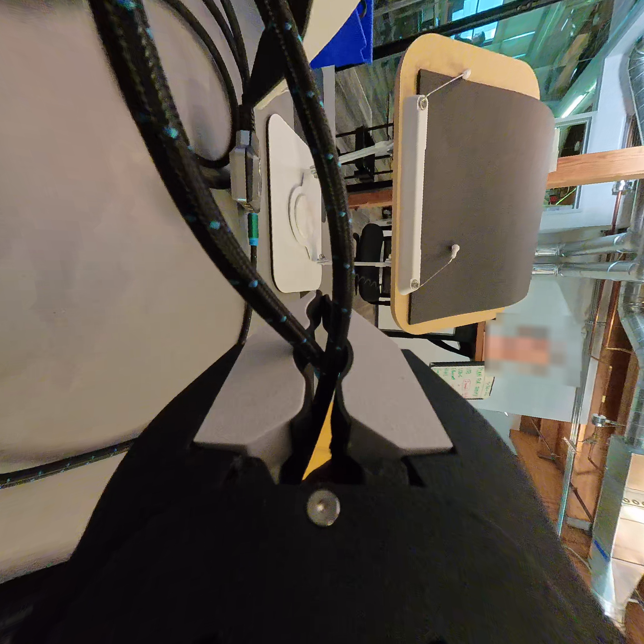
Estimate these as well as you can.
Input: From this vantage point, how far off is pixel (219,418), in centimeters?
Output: about 7.0 cm
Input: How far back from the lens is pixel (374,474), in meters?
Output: about 0.066 m
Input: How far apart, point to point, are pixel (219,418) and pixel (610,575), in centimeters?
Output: about 453.0 cm
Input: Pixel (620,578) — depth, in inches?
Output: about 102.9 in
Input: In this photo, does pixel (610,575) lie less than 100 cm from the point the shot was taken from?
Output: no
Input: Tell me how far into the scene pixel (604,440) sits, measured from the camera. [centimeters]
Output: about 322.5 cm
